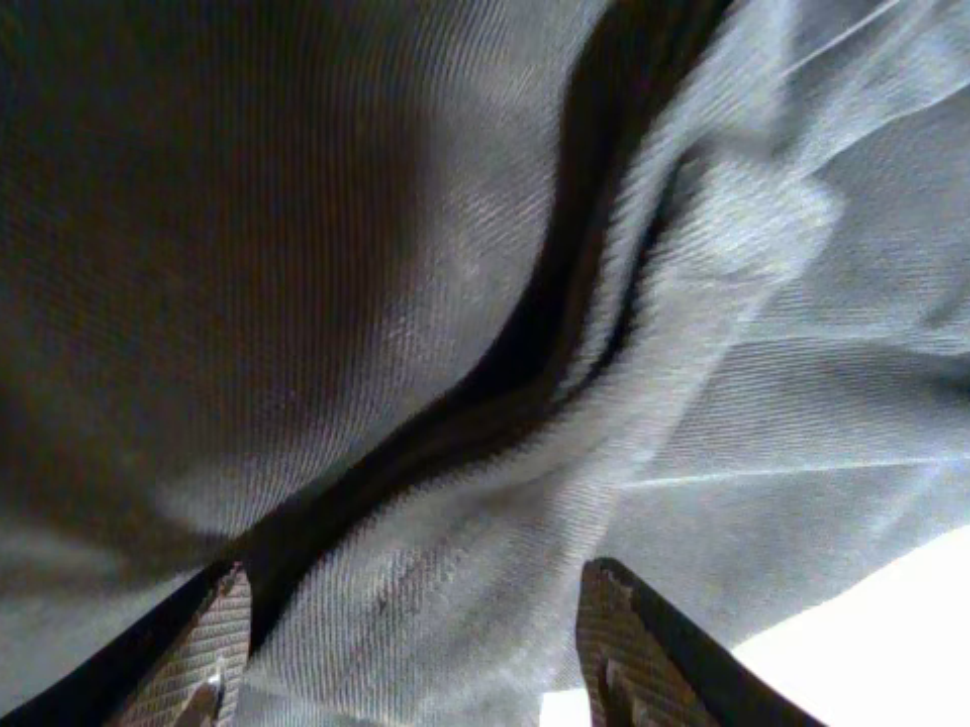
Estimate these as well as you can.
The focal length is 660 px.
How far am I from the garment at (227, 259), measured at the fingertips? Answer in a sentence. Answer: The gap from the gripper tips to the garment is around 0.054 meters.
